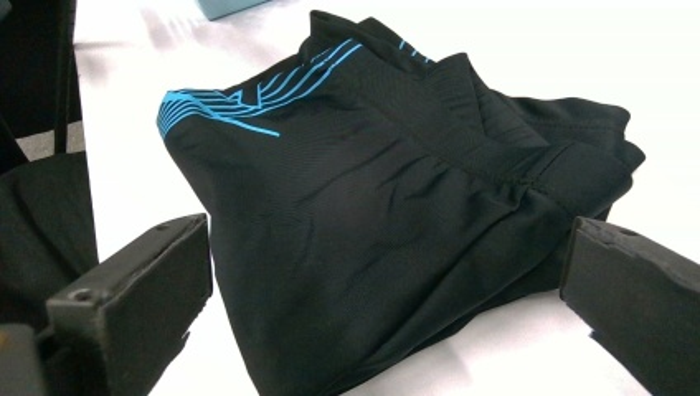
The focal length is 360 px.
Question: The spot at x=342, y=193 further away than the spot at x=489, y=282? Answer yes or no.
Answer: Yes

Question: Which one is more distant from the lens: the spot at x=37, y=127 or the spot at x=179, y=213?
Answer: The spot at x=37, y=127

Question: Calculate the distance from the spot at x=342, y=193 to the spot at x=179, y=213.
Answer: Approximately 9.5cm

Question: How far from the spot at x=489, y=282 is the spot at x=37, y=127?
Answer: Approximately 142.2cm

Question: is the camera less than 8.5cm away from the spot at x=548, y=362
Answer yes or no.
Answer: No

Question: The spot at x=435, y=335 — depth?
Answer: Approximately 13.8cm

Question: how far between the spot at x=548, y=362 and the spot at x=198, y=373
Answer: Approximately 13.3cm

